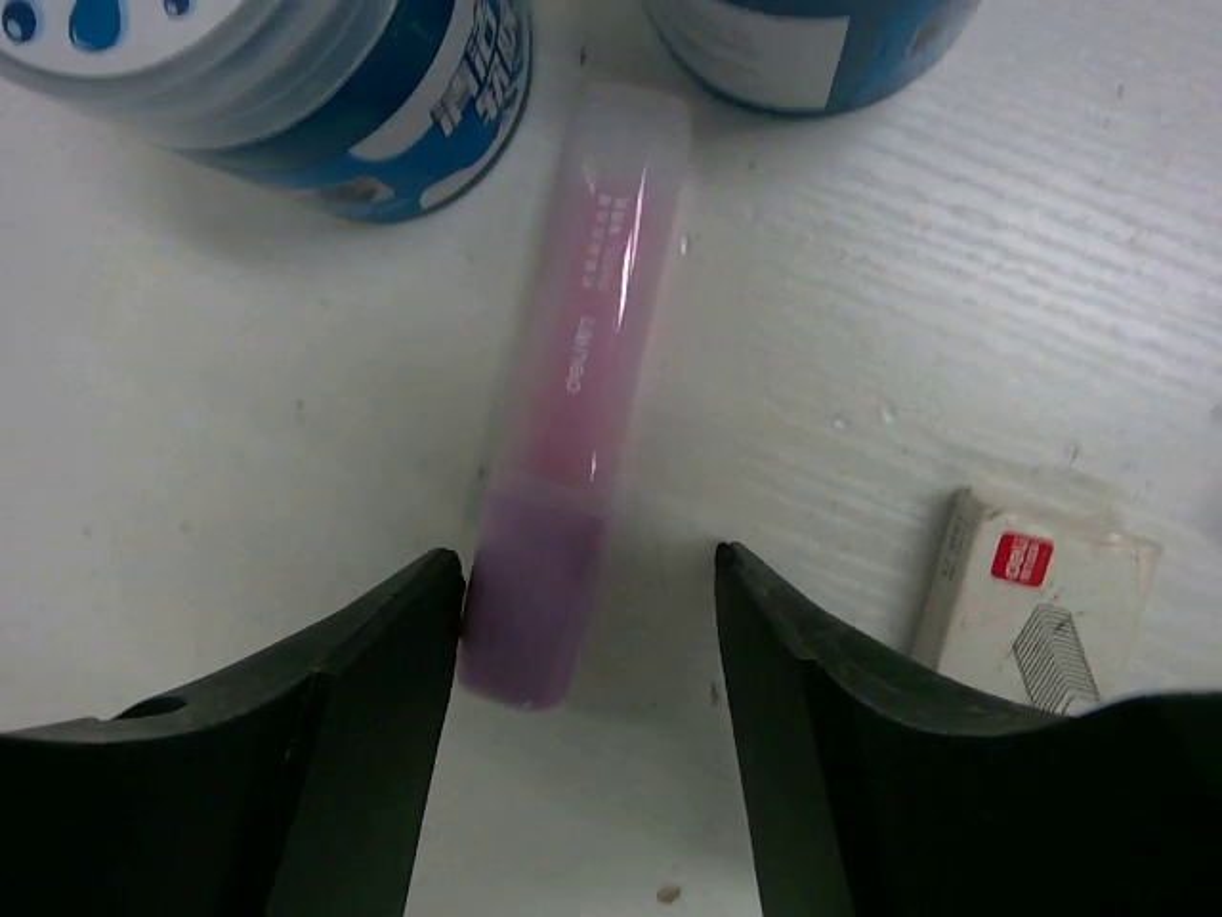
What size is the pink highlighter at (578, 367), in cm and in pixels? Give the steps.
Physical span ~ 12.5 cm
Opposite edges: (507, 704), (638, 87)
Span in the image = sqrt((638 - 507)**2 + (704 - 87)**2) = 631 px
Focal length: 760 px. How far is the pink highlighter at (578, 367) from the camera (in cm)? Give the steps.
Distance from the camera = focal length * physical span / span in the image = 760 * 12.5 / 631 = 15.1 cm
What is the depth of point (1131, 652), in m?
0.130
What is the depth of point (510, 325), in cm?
15.6
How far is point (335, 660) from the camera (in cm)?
9.0
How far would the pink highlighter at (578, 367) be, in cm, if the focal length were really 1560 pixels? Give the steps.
Distance from the camera = focal length * physical span / span in the image = 1560 * 12.5 / 631 = 30.9 cm
